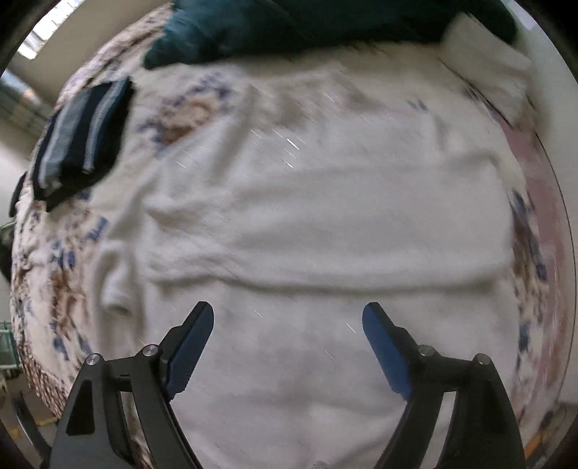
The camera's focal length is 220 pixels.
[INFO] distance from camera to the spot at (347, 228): 20.9 centimetres.
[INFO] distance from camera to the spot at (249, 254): 21.3 centimetres.
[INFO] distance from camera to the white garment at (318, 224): 21.3 centimetres.
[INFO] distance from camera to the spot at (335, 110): 24.0 centimetres.
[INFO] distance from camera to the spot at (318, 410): 19.6 centimetres.
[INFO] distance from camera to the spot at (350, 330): 20.1 centimetres.
